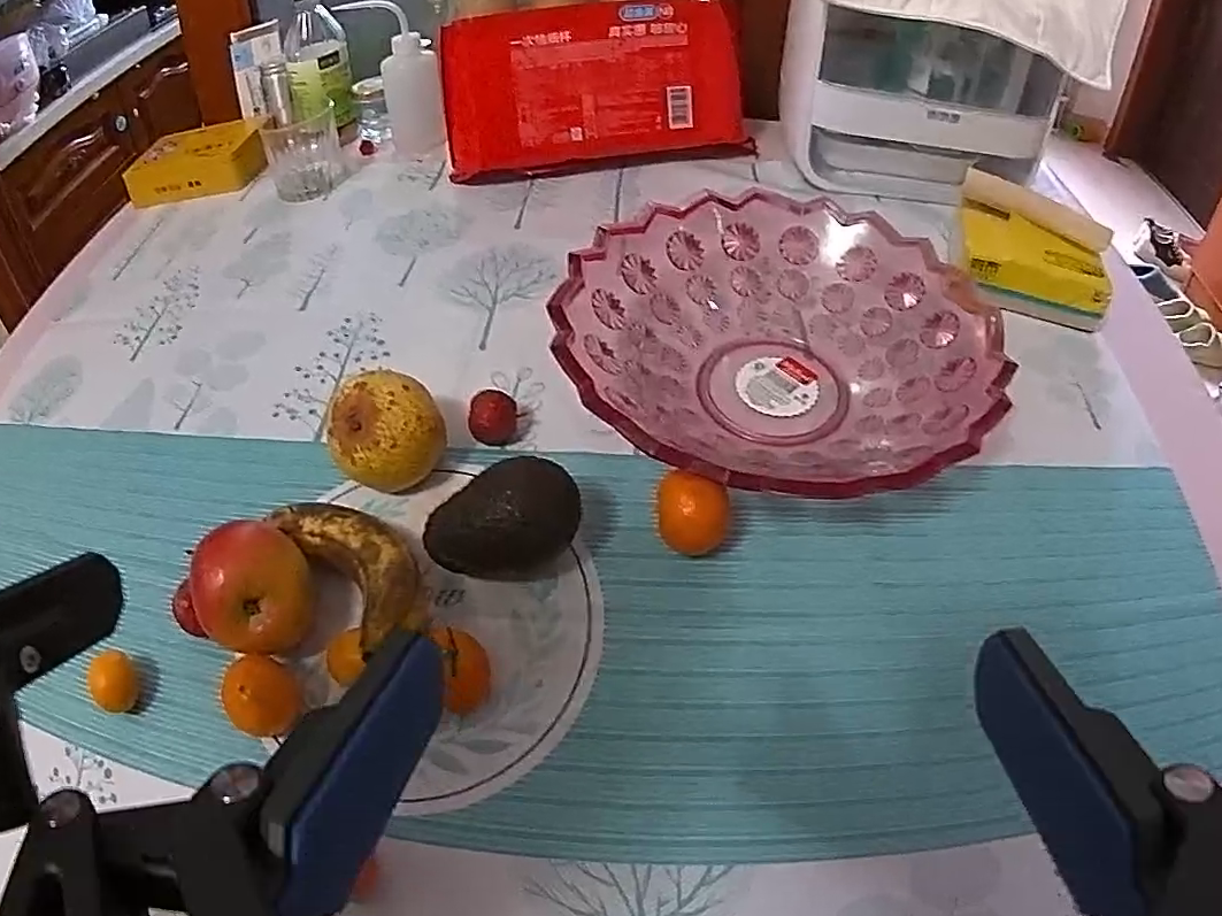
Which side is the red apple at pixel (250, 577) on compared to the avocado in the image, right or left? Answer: Left.
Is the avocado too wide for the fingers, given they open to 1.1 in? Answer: Yes.
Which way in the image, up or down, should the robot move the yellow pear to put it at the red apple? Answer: Down.
